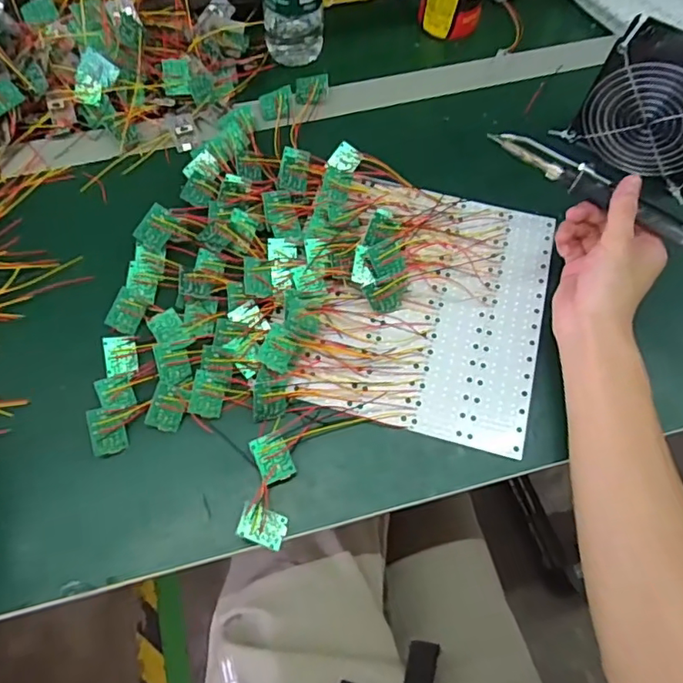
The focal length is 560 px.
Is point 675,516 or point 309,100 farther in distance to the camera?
point 309,100

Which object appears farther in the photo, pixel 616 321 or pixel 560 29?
pixel 560 29

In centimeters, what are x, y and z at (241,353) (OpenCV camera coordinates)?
(-8.4, 0.9, 46.1)

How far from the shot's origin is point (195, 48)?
0.573 metres

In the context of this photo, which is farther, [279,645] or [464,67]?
[464,67]

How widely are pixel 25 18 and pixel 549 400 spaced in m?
0.636

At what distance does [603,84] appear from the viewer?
513mm

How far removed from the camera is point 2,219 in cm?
51.9

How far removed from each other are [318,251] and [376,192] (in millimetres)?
97

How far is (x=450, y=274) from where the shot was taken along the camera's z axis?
513mm

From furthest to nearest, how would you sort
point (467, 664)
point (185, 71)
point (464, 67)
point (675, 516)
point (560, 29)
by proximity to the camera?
point (560, 29) > point (464, 67) > point (185, 71) > point (467, 664) > point (675, 516)

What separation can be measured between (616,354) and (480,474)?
0.455 feet

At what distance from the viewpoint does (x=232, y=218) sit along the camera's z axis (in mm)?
506

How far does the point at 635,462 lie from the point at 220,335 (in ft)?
1.073

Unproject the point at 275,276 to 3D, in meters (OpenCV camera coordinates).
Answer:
(-0.059, -0.058, 0.487)

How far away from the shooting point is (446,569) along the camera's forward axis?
562mm

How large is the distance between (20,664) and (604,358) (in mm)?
1122

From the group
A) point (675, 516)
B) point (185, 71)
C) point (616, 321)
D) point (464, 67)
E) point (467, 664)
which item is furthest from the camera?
point (464, 67)

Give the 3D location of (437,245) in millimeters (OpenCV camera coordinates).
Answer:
(89, -90, 524)

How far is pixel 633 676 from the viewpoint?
1.194 feet

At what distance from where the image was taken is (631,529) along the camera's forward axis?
386mm

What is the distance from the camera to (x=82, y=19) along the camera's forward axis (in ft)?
1.766

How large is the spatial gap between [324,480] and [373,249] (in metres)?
0.200
